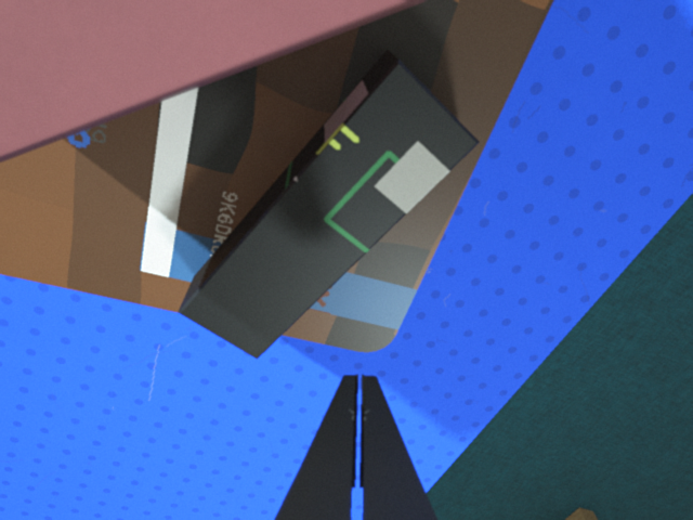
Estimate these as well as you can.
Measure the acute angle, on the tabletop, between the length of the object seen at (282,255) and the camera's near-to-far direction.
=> 46 deg
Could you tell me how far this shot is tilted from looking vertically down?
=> 30 deg
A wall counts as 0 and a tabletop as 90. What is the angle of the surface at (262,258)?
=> 90 deg
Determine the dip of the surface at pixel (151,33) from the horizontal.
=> 0 deg
